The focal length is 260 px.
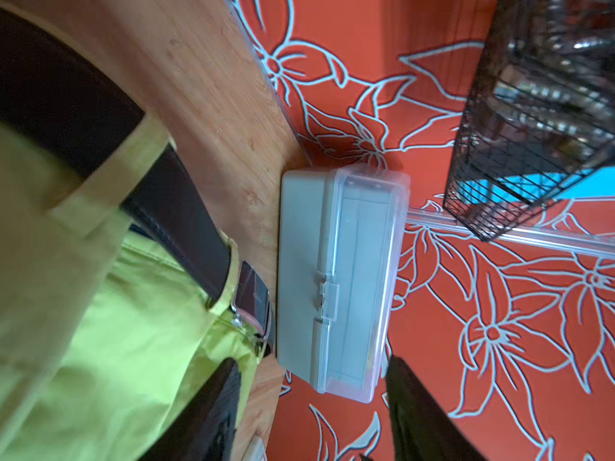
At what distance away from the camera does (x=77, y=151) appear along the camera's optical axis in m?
0.08

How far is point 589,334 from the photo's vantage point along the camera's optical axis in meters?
0.55

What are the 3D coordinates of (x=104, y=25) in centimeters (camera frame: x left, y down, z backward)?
(14.7, -13.9, -18.3)

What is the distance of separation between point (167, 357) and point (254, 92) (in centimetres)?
31.7

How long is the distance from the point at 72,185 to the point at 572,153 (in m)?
0.26

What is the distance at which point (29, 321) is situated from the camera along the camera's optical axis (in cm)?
8.0

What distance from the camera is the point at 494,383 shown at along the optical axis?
574 millimetres

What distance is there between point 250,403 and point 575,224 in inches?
30.01

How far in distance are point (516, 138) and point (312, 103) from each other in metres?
0.32

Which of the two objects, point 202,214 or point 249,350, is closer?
point 202,214

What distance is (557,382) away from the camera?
54.5cm

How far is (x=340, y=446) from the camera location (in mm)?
635

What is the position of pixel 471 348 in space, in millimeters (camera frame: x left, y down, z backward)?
(-379, 254, -604)

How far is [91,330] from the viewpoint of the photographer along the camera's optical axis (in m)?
0.13

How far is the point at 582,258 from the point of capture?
1.925 feet

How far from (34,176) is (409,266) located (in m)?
0.72

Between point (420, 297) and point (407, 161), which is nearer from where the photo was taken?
point (407, 161)

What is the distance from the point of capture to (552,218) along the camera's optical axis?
563 mm

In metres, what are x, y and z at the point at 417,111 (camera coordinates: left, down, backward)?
(-0.168, -0.171, -0.391)

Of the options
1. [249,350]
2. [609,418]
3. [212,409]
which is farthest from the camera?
[609,418]

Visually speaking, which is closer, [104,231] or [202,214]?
[104,231]

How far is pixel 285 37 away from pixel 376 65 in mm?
123

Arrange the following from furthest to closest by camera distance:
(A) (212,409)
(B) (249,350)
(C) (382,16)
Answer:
1. (C) (382,16)
2. (B) (249,350)
3. (A) (212,409)
